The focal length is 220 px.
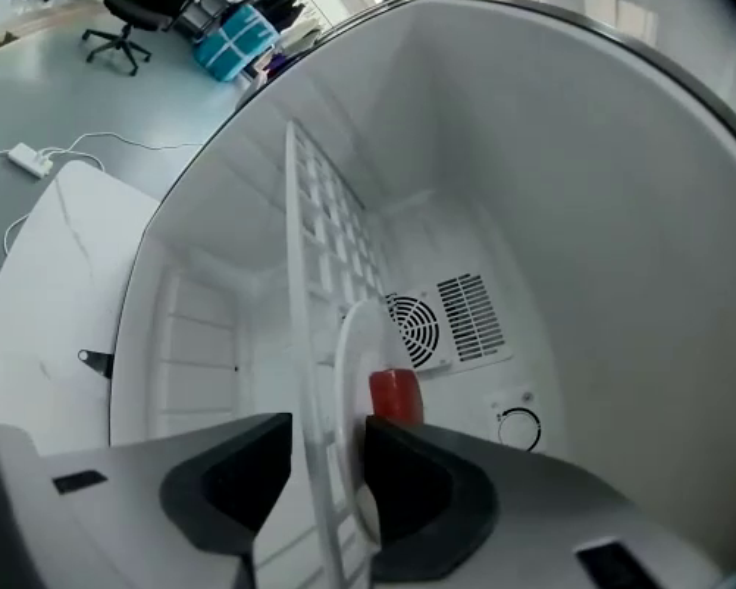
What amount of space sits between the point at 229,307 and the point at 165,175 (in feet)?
5.669

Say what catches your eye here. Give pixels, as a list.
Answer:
- white plate (353, 372)
- wire shelf (315, 275)

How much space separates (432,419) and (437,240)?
188 millimetres

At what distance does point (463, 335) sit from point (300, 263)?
6.69 inches

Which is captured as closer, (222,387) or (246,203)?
(246,203)

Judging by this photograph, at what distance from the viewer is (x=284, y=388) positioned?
0.277 metres

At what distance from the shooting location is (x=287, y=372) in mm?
283

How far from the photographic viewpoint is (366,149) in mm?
212

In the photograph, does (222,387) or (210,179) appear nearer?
(210,179)

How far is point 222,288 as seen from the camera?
0.327m

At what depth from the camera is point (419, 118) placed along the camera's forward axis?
190mm

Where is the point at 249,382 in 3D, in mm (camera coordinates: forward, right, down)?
(301, -185, 140)

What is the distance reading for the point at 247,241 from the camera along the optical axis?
0.950 ft

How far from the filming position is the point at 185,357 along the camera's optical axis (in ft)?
0.766

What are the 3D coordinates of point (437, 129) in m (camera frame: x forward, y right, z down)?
(0.204, 0.077, -0.170)

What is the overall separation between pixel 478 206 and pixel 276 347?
318 mm

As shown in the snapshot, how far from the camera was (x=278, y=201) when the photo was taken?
244mm

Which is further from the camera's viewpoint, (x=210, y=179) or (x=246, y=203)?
(x=246, y=203)
